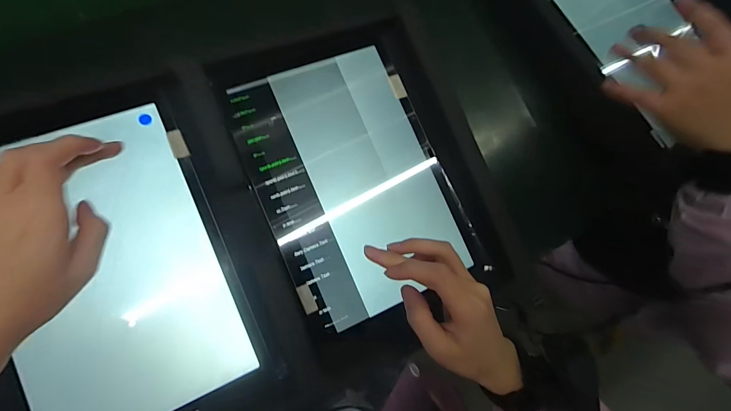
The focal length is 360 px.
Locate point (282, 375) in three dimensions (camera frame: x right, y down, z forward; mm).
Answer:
(-66, 135, 282)

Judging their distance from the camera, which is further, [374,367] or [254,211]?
[374,367]

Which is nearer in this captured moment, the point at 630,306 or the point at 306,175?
the point at 306,175

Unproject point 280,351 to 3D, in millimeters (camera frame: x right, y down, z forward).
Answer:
(-68, 118, 287)

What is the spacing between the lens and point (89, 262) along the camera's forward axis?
0.231 metres

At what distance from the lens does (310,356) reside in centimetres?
29.0

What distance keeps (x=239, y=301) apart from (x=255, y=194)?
0.293 ft

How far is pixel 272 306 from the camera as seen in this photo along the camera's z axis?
29.3 centimetres

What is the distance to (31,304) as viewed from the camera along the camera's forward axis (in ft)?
0.683

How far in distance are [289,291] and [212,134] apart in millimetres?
147

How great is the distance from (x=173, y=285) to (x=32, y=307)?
0.331ft

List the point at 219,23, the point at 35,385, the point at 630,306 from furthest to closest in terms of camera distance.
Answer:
the point at 630,306 > the point at 219,23 > the point at 35,385

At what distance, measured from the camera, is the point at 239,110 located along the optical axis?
312mm

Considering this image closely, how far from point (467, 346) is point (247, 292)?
175 mm

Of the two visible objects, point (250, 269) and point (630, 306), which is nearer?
point (250, 269)

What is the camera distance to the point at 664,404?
0.483 m

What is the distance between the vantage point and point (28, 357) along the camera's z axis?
0.833 ft

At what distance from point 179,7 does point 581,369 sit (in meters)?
0.463

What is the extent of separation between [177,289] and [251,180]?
0.113 meters

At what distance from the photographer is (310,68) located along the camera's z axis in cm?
33.4

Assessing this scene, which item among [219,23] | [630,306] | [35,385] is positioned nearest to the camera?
[35,385]

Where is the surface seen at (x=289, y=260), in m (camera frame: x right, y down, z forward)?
(-0.064, 0.047, 0.301)

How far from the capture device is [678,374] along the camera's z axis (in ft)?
1.462
